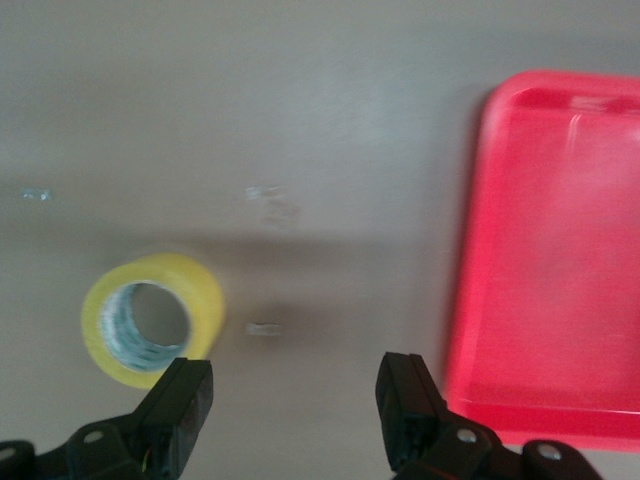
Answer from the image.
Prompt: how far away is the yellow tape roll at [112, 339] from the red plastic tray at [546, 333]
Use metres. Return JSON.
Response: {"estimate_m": 0.396}

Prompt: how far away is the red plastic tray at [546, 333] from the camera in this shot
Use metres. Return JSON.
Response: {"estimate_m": 0.370}

